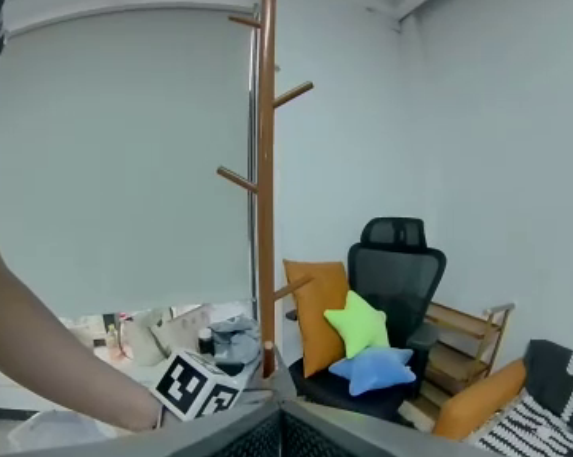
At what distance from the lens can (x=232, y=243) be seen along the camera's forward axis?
151.6 centimetres

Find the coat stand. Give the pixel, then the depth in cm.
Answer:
[265, 159], 48.6 cm

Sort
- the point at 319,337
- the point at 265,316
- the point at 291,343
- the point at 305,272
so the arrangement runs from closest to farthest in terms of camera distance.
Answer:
the point at 265,316 < the point at 319,337 < the point at 305,272 < the point at 291,343

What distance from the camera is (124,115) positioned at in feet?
4.281

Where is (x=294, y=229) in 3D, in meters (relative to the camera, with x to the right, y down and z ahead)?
(0.044, 0.003, 1.347)

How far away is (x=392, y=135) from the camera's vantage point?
1595 mm

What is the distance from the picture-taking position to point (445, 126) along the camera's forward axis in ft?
4.761

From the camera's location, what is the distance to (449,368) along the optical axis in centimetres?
94.7

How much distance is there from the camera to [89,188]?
1.232m

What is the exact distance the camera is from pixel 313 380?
2.991 feet

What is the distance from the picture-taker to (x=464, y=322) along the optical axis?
976 millimetres

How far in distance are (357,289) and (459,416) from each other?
841 mm

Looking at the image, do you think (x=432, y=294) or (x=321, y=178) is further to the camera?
(x=321, y=178)

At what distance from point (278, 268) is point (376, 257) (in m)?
0.556

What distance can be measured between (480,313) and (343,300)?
2.756 ft

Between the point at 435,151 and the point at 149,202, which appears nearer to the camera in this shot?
the point at 149,202

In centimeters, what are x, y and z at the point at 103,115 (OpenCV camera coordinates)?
(-108.9, -75.4, 126.4)

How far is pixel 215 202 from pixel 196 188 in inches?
5.69
